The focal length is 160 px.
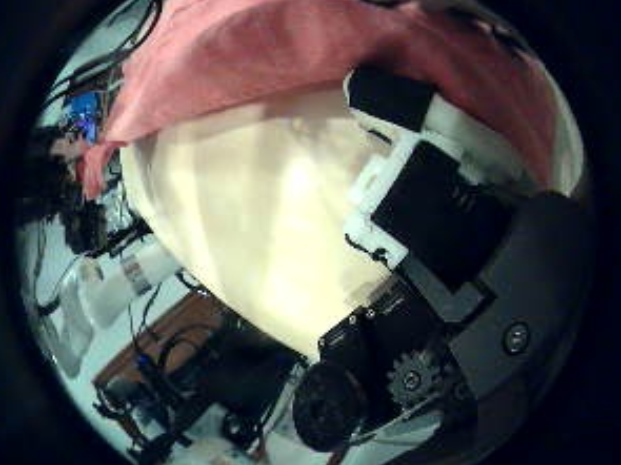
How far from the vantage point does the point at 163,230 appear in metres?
0.23

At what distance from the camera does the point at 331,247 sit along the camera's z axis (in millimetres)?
94

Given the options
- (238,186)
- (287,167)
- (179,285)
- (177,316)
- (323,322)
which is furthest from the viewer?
(179,285)

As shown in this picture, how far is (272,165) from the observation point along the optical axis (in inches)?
3.34

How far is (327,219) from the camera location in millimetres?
87

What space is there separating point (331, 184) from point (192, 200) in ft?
0.48

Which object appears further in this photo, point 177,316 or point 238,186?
point 177,316

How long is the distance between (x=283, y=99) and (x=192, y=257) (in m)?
0.25

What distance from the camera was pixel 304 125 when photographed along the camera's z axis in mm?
68

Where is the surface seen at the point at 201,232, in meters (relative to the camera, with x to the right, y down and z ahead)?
(-0.124, 0.001, 0.157)

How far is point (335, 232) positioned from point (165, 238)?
0.35 m

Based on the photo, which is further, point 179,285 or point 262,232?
point 179,285

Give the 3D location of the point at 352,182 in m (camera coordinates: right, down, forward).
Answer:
(0.020, -0.024, 0.072)

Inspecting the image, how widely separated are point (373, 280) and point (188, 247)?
0.799ft

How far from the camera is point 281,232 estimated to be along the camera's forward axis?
0.345 feet

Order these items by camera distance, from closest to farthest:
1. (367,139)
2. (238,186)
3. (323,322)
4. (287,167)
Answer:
1. (367,139)
2. (287,167)
3. (238,186)
4. (323,322)

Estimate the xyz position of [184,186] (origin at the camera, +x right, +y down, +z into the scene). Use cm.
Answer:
(-13.4, -4.8, 13.4)

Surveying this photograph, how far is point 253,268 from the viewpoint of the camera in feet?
0.46

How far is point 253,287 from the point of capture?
0.514 ft

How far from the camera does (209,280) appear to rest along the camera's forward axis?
0.21m

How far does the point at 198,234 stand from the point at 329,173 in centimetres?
16.9

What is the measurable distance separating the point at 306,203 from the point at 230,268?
12.6 centimetres

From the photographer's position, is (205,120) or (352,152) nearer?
(352,152)
